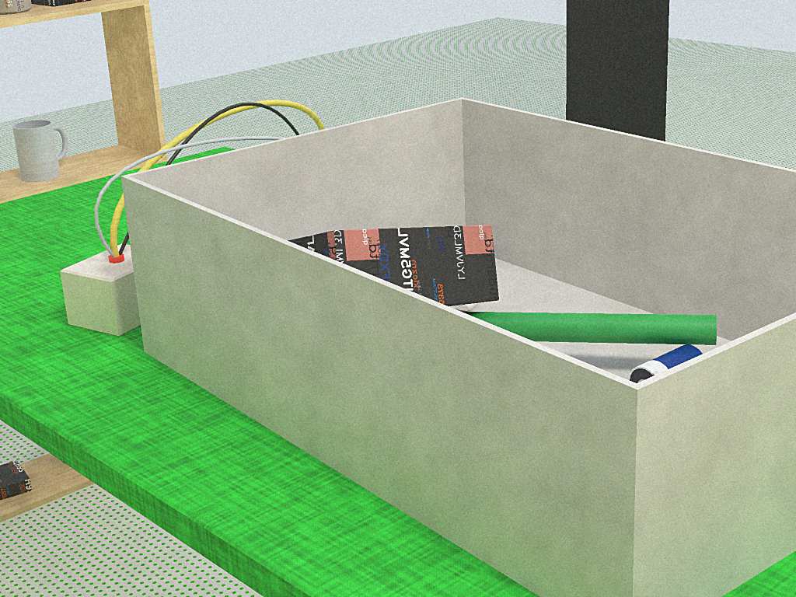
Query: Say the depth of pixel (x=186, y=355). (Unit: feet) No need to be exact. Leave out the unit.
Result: 4
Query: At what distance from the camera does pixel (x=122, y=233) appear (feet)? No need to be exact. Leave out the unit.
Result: 5
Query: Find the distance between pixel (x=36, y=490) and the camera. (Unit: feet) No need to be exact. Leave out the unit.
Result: 8
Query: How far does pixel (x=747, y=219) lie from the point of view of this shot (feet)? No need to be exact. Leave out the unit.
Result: 4
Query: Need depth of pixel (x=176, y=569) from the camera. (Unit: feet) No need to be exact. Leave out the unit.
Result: 7
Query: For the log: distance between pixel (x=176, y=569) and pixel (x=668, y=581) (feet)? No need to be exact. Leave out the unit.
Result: 5
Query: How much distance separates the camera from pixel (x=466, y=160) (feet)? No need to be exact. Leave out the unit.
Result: 4
